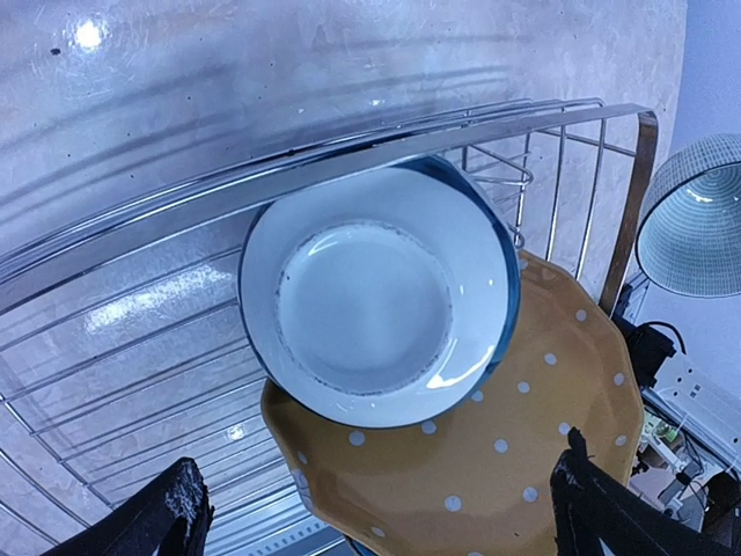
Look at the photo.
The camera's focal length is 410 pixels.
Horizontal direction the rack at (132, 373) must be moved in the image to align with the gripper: right.
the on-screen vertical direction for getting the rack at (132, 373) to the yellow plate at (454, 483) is down
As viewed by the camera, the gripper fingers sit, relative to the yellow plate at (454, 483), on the left.
